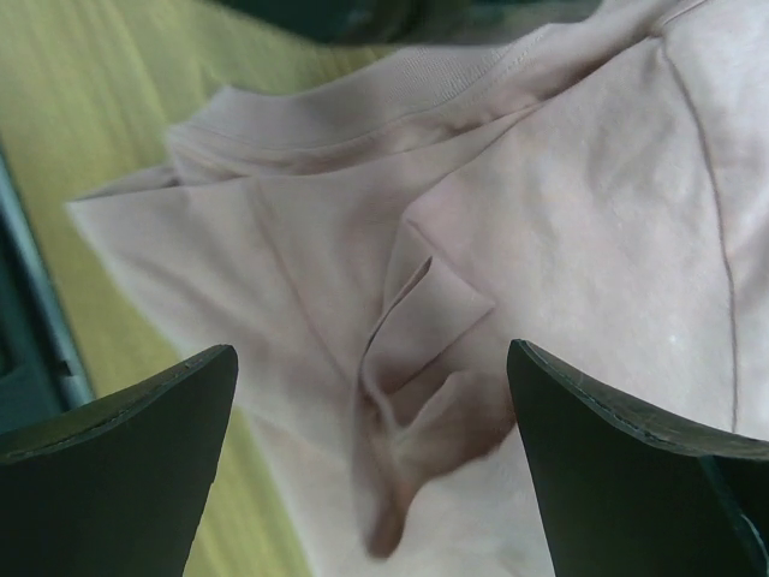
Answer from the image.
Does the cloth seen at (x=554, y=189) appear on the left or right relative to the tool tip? Right.
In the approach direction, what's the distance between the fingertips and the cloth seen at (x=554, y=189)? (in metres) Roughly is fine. 0.06 metres.
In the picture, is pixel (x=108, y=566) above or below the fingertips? Below.
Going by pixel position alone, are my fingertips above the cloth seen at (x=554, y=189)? No.
